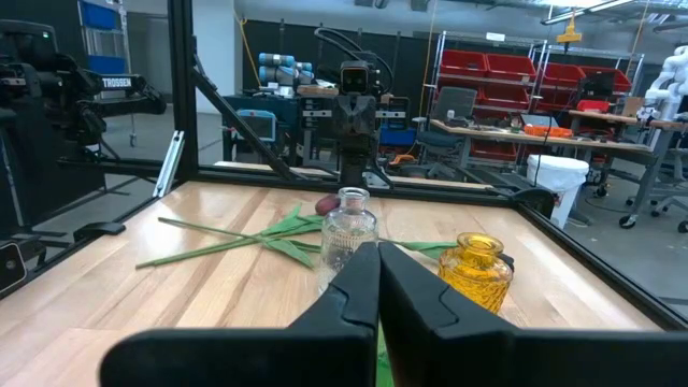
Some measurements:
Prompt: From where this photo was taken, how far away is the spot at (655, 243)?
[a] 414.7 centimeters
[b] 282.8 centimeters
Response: b

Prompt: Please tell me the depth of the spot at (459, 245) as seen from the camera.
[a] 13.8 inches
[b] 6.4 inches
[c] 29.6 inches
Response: a

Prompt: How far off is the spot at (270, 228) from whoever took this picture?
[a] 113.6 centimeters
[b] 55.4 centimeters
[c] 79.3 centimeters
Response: b

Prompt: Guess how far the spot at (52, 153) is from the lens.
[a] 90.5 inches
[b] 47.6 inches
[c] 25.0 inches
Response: a

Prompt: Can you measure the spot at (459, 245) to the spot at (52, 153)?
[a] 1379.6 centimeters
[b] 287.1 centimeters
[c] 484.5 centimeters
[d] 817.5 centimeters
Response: b

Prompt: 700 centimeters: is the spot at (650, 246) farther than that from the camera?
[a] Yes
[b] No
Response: b

